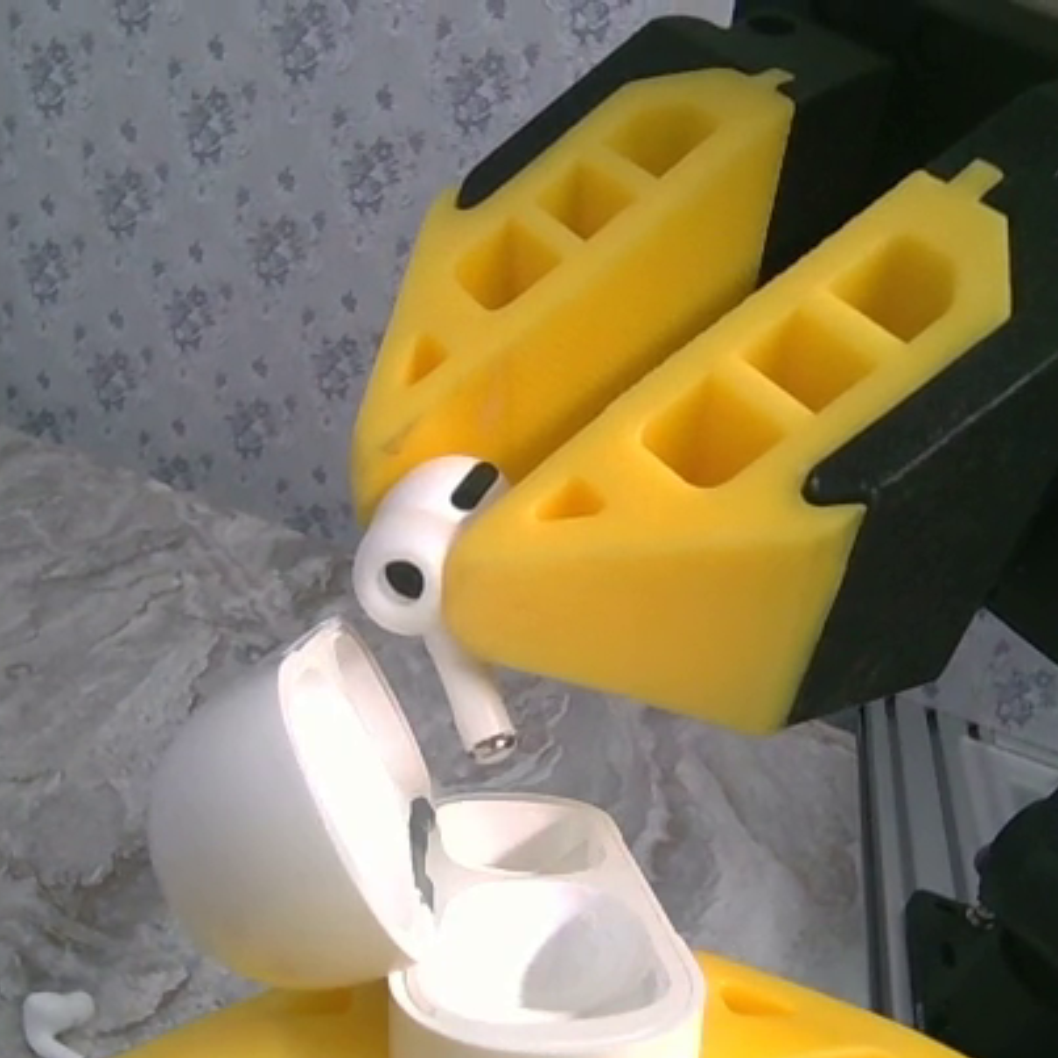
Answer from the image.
### If this photo were rotated 90 degrees clockwise, would the lid end up nearer the top or bottom?
top

### Pulled directly away from the camera, would the lid lead the way ahead of the earbud seen at x=437, y=500?
no

